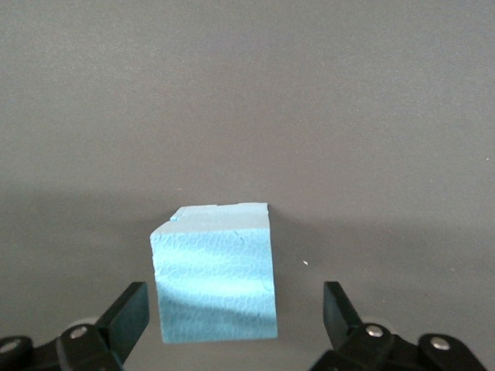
**Question:** The blue block width? (Unit: centimetres) Just the number.
**Answer:** 5.8

